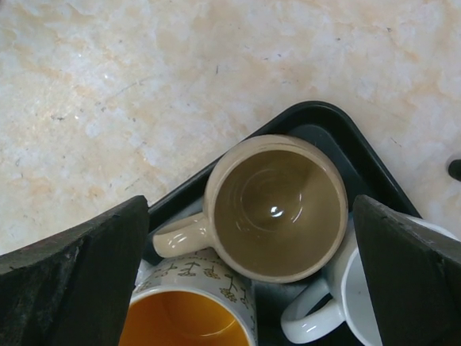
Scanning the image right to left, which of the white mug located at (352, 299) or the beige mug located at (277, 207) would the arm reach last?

the beige mug

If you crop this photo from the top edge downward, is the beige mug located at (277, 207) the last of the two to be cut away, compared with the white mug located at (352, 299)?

no

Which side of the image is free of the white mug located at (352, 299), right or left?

left

